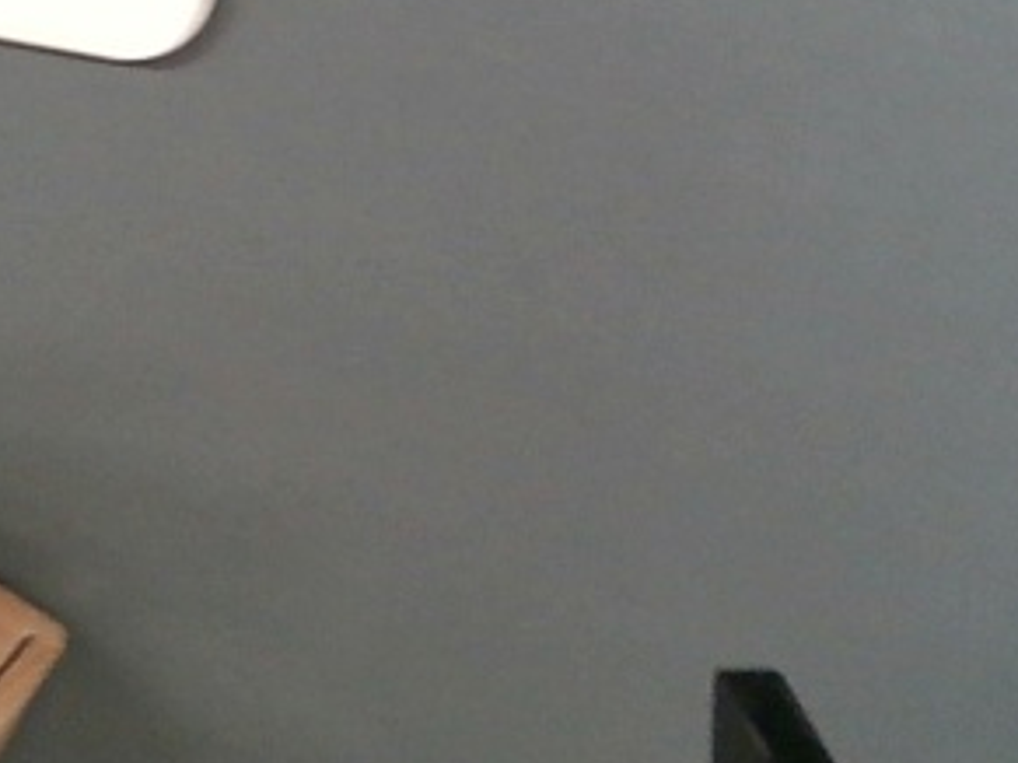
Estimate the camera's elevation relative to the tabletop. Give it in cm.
59.1 cm
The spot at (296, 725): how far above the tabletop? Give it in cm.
0.0 cm
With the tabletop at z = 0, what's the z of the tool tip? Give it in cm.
44.6 cm
